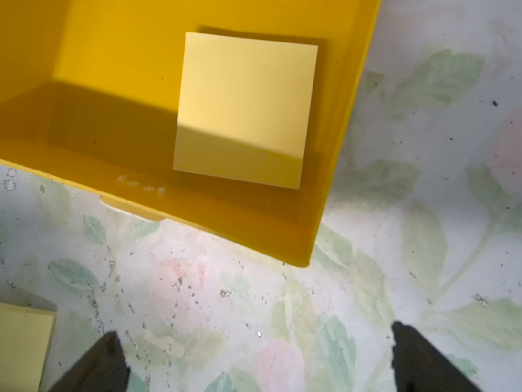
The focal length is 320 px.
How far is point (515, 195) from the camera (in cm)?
18.5
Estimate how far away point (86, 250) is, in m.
0.214
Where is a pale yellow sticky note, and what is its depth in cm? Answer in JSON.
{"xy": [247, 79], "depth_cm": 18.8}
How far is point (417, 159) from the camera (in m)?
0.191
